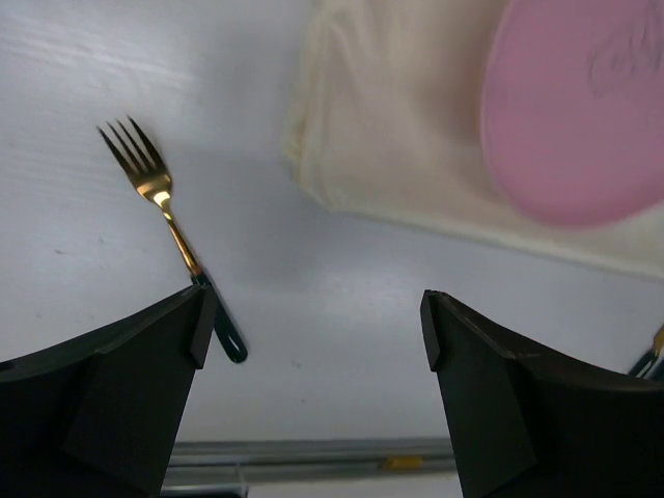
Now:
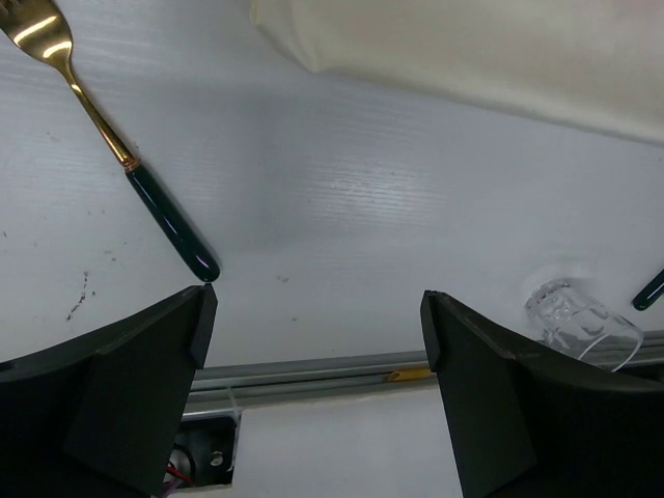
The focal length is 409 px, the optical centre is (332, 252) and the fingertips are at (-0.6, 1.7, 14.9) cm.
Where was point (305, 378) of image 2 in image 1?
[306, 460]
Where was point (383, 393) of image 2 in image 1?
[378, 479]
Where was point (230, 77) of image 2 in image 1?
[274, 213]
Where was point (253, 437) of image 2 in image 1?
out of view
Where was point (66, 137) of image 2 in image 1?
[153, 250]
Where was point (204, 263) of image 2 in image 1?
[235, 344]
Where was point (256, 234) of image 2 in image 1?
[279, 326]
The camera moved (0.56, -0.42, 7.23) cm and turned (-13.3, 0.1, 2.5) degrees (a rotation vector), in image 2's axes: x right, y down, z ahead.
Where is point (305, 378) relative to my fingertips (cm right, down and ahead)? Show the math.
Same point in image 1: (306, 460)
Lens distortion: small, but the shift is too small to rely on once the turn is undone
Depth ~ 34.6 cm
Right of the camera = (x - centre x) * depth / focal length = (305 - 332) * 34.6 / 409 = -2.3 cm
Down from the camera = (y - centre y) * depth / focal length = (378 - 252) * 34.6 / 409 = 10.7 cm
From the fingertips = (right, down, depth) - fingertips = (-2.3, 10.7, 34.6) - (-0.6, 1.7, 14.9) = (-1.7, 9.0, 19.7) cm
Between the fingers? no
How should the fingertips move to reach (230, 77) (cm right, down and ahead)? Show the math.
Same point in image 1: (274, 213)
Lens distortion: small
Corrected for the turn = (274, 213) rotated by (13.3, -0.1, -2.5) degrees = (266, 116)
Shift in y = 116 - 77 = 39 px
Pixels from centre = 116 - 252 = -136 px
Depth = (focal length * move down - pixels from centre * move ahead) / shift = (409 * (-0.42) - (-136) * 7.23) / 39 = (-171.78 - (-983.28)) / 39 = 811.5 / 39 = 20.8 cm
Right of the camera = (x - centre x) * depth / focal length = (230 - 332) * 20.8 / 409 = -5.2 cm
Down from the camera = (y - centre y) * depth / focal length = (77 - 252) * 20.8 / 409 = -8.9 cm
From the fingertips = (right, down, depth) - fingertips = (-5.2, -8.9, 20.8) - (-0.6, 1.7, 14.9) = (-4.6, -10.6, 5.9) cm
Between the fingers? no
